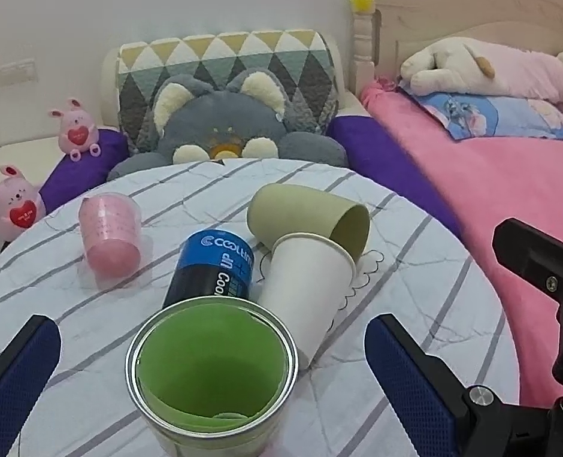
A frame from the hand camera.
Prompt: farther from camera: the olive cup near [308, 219] than the point at [139, 195]? (yes/no)
Response: No.

Prompt: Distance of the white paper cup near [305, 291] from the lens, in mm? Leave out the unit.
Response: 262

Prompt: distance from camera to the striped round table near [428, 297], in mm? Leave out the unit.
Response: 324

Prompt: From the camera's point of view, is the pink cup near [111, 237] or the blue canister near [215, 267] farther away?
Response: pink cup

Prompt: The point at [228, 354] is how far from the white paper cup near [305, 291], in mm? Leave out the unit.
Response: 108

Prompt: Compute the depth of the point at [143, 124] in camera coordinates. Answer in mm. Leave out the unit.
Response: 988

Prompt: What is the distance between the blue canister near [215, 267] and the olive cup near [308, 219], measured point to point, in mm? Leave out the unit.
Response: 89

Prompt: What's the 3D distance the pink cup near [111, 237] to the striped round table near [428, 297], in mm? Leave out the unit.
Response: 302

